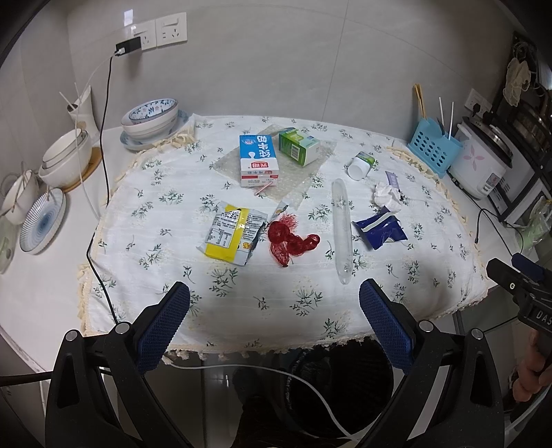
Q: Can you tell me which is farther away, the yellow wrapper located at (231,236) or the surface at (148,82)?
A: the surface at (148,82)
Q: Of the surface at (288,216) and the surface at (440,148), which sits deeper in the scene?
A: the surface at (440,148)
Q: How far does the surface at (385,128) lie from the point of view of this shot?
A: 56.9 centimeters
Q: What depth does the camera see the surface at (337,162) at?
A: 45.6 centimeters
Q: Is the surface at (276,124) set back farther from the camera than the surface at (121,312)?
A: yes
